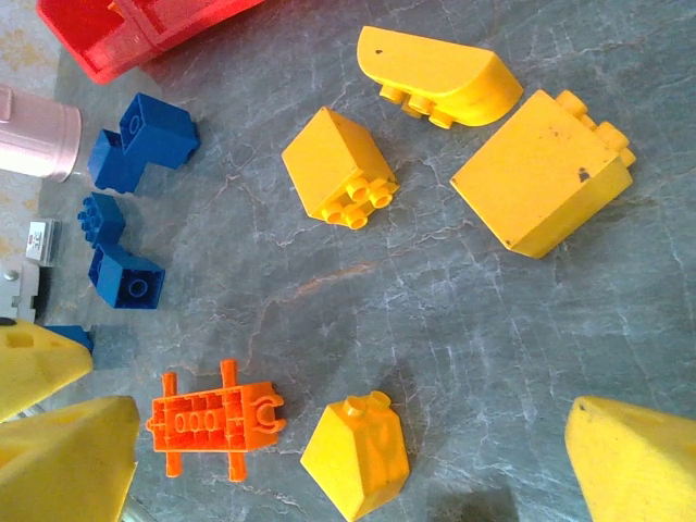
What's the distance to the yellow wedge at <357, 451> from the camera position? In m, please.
0.156m

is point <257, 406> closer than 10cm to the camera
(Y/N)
N

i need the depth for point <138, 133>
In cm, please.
27.8cm

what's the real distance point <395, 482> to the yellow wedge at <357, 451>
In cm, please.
2.6cm

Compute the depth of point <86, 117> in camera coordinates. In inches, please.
18.7in

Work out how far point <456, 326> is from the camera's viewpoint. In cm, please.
16.9cm

